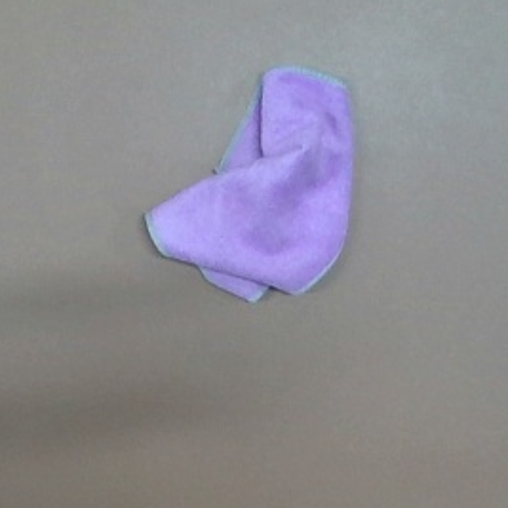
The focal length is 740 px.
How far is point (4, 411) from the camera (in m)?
0.662
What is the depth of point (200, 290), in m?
0.633
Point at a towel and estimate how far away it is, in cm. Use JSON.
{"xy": [263, 223], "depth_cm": 59.2}
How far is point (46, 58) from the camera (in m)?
0.594
